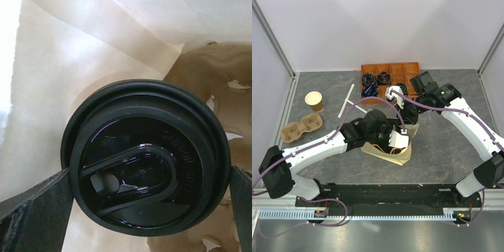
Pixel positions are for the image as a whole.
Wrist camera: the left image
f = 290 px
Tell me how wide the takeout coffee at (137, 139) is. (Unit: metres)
0.085 m
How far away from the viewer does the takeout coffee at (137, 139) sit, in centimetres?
14.0 cm
